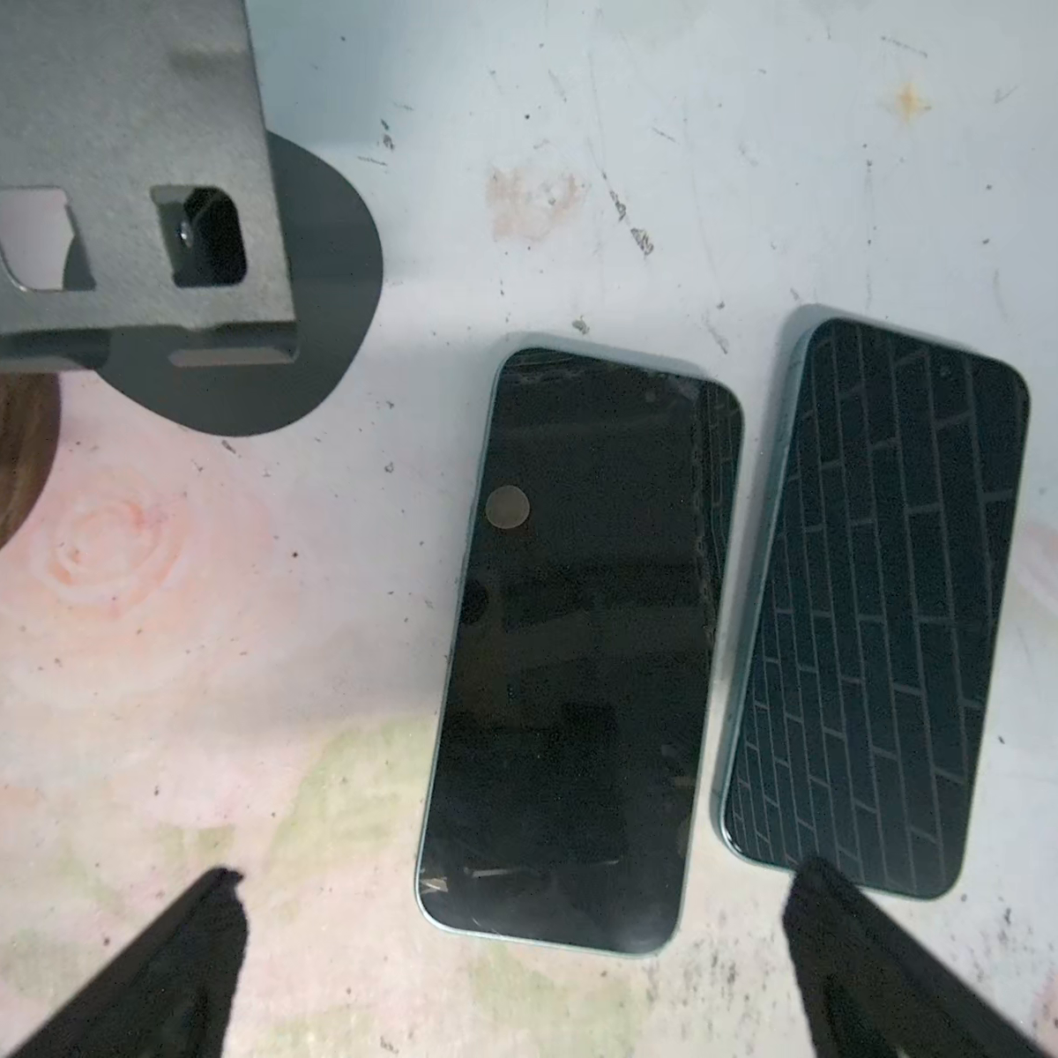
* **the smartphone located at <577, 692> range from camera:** 6.3 inches
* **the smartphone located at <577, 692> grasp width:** 2.7 inches
